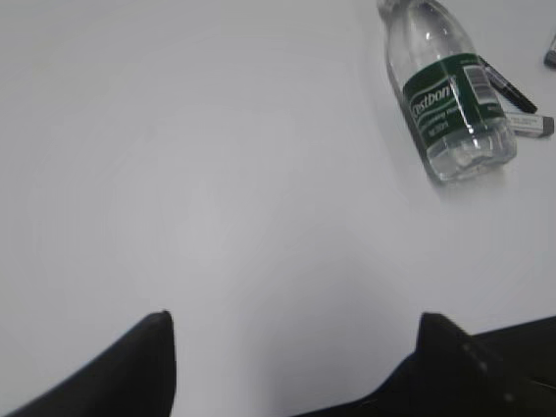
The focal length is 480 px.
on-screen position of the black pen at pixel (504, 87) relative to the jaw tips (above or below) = above
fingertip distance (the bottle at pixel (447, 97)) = 27.2 centimeters
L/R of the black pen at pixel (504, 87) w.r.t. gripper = right
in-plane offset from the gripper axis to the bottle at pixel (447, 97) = right 11.0 centimeters, up 3.3 centimeters
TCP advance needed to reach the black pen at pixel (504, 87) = 30.8 centimeters
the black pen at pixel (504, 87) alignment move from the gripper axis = right 17.4 centimeters, up 3.3 centimeters
